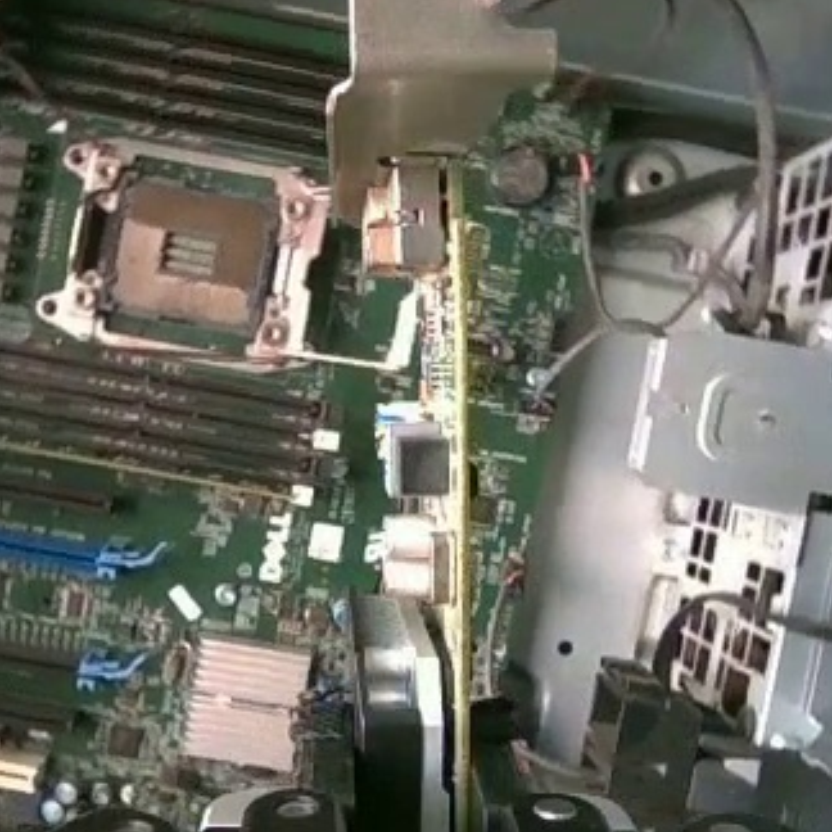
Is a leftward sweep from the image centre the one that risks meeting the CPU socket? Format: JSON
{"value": "yes"}

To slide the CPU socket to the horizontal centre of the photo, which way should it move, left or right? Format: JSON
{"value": "right"}

